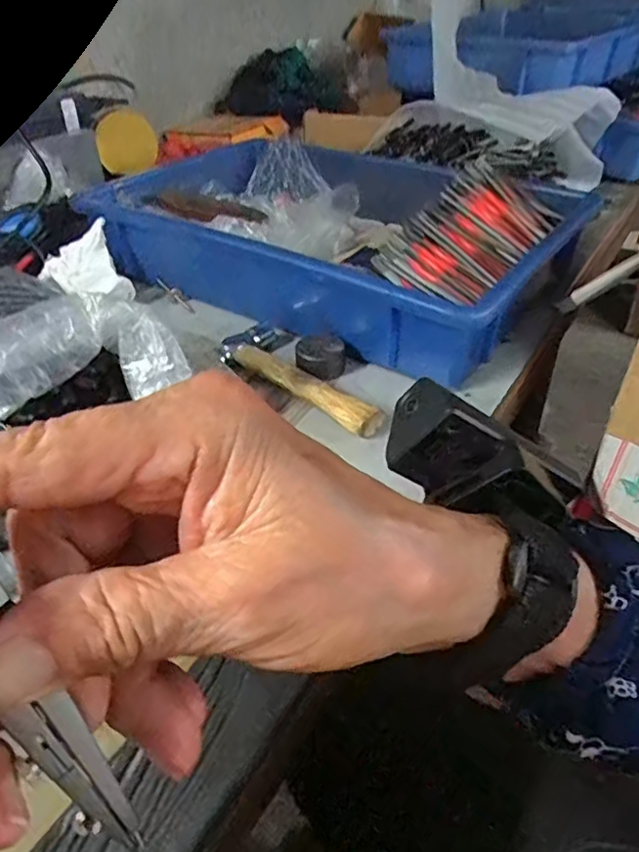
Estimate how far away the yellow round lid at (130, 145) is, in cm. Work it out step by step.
Opposite edges: (125, 106), (125, 175)
True span ≈ 8.0 cm
Span in the image = 175 − 106 = 69 px
Focal length ≈ 610 px
Depth = focal length × true span / span in the image = 610 × 8.0 / 69 = 70.7 cm
